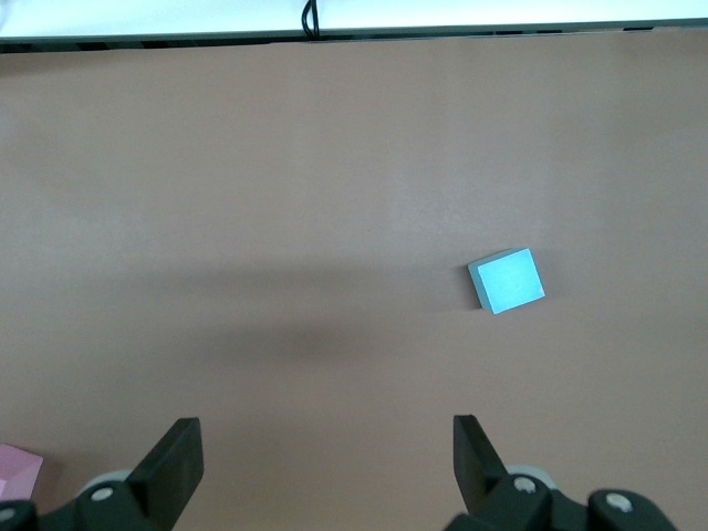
> Suppose the light blue cube at 505,277 gets carried past the pink block at 20,465 to its far side. Would it go right or left across the image?
left
> Putting the light blue cube at 505,277 and the pink block at 20,465 in a lunchbox without changing their sideways order in the image, on which side does the pink block at 20,465 end up: right or left?
left
> A scan reads the image's pixels row by row starting from the bottom. Which does it reach first, the pink block at 20,465 or the light blue cube at 505,277?
the pink block
